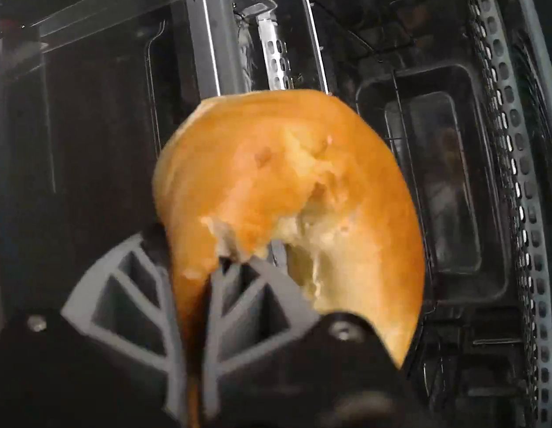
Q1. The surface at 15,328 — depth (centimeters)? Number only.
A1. 7.3

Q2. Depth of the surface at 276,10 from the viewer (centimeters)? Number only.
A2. 30.0

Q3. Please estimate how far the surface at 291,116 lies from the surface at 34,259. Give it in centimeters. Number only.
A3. 14.6

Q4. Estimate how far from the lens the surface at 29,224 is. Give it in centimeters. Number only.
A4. 18.6

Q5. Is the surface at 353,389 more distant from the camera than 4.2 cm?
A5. yes

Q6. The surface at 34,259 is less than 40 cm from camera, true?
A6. yes

